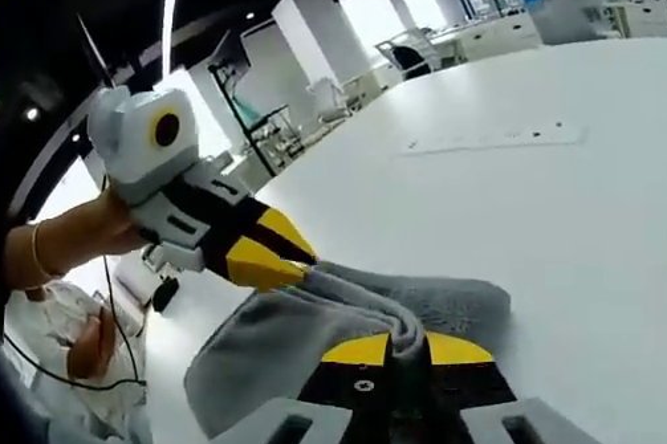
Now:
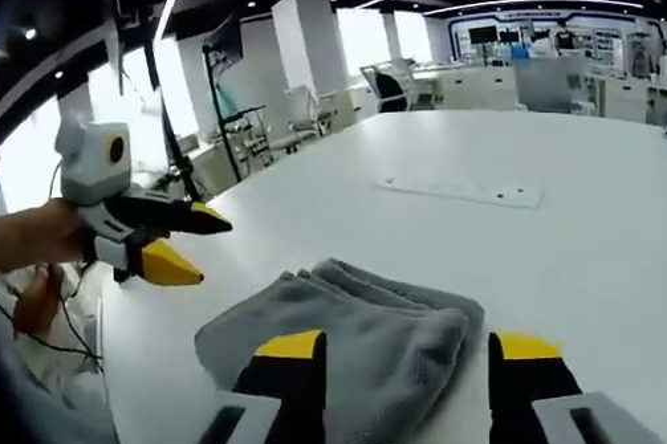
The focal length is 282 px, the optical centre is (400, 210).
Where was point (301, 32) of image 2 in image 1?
[308, 28]
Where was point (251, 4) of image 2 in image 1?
[249, 16]
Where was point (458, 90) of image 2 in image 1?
[478, 46]
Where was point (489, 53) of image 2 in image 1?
[503, 5]
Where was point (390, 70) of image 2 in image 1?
[407, 42]
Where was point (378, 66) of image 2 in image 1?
[394, 41]
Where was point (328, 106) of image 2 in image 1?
[354, 91]
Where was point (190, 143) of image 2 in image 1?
[224, 160]
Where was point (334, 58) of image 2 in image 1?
[349, 44]
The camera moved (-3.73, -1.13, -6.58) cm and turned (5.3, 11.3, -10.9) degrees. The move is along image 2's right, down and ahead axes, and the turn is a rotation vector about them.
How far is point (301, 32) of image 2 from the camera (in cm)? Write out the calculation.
Same point in image 1: (308, 28)
Lens distortion: too large to triangulate
Depth by eye: about 354.9 cm
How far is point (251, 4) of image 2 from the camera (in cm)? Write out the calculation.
Same point in image 1: (249, 16)
Lens distortion: too large to triangulate
Depth by eye: about 329.1 cm
